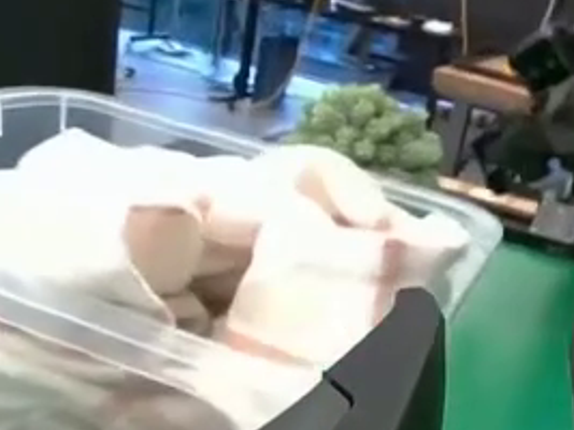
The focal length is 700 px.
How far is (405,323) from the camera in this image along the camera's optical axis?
0.09m

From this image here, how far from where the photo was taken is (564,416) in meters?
0.36

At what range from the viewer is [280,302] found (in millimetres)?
161

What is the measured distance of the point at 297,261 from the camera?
16.0 centimetres

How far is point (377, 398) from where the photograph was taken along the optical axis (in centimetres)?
6.8

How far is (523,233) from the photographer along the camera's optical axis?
573mm

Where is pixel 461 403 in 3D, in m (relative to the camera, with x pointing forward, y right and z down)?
(0.363, 0.093, 0.101)

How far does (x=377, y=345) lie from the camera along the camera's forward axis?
8.2cm

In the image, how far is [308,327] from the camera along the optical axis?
161 mm

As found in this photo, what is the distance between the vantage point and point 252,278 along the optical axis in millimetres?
163

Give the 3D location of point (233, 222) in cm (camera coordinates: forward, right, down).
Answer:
(17.1, -1.2, 0.2)

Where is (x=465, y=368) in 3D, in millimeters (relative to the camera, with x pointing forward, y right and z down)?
(393, 103, 89)
